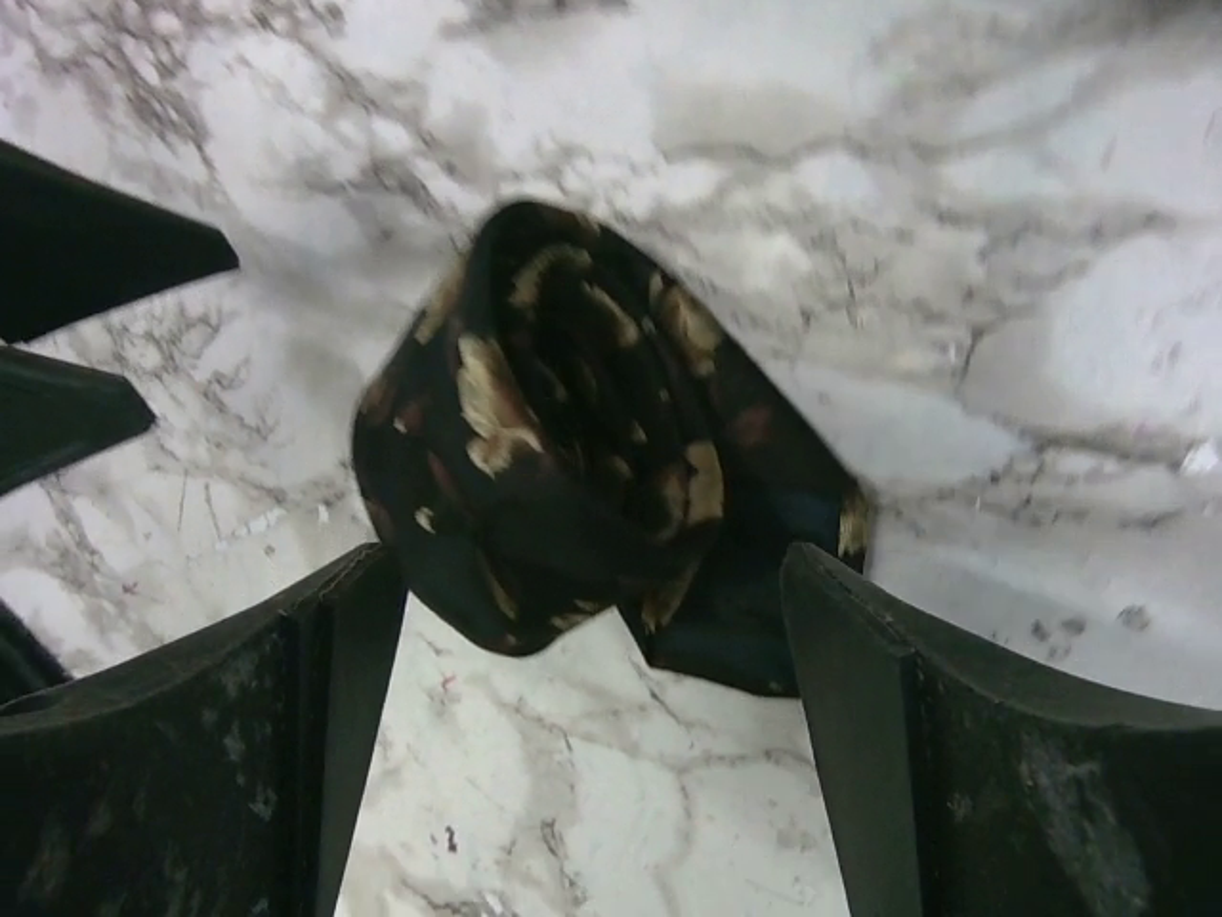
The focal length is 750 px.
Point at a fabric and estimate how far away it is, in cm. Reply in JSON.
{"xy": [631, 453], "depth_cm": 19.0}
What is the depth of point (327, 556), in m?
0.297
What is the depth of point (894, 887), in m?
0.088
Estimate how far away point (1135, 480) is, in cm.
16.4
